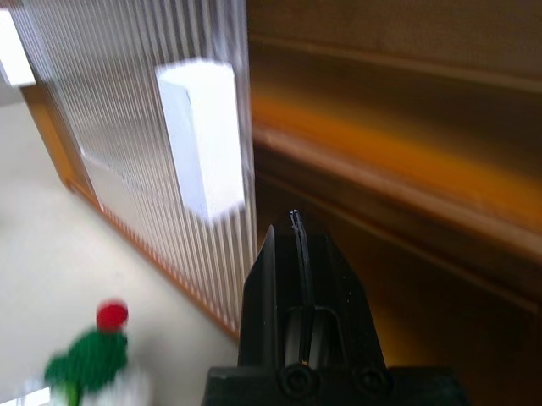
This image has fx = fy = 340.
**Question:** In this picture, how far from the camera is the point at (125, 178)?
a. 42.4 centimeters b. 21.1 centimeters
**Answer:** b

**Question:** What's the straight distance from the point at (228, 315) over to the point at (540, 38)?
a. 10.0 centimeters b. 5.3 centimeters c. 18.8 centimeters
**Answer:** c

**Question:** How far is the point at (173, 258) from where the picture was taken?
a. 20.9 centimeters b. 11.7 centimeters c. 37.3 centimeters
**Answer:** a

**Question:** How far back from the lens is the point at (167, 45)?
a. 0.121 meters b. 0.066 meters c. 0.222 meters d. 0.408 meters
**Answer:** a

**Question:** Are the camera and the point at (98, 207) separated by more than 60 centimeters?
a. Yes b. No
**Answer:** b

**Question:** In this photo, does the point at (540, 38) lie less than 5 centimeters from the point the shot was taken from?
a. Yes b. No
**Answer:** b

